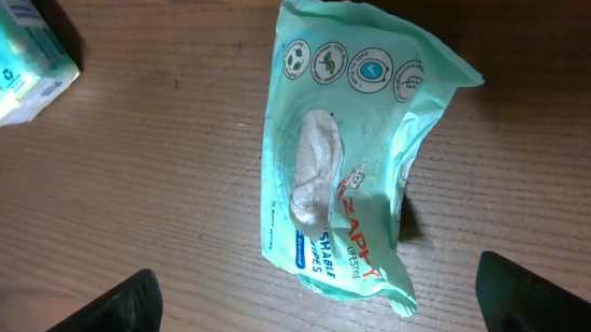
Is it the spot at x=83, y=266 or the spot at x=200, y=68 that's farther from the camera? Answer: The spot at x=83, y=266.
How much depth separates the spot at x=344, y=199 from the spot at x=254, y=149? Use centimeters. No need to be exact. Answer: 4 centimeters.
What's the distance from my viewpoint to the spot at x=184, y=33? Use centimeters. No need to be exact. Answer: 16 centimeters.
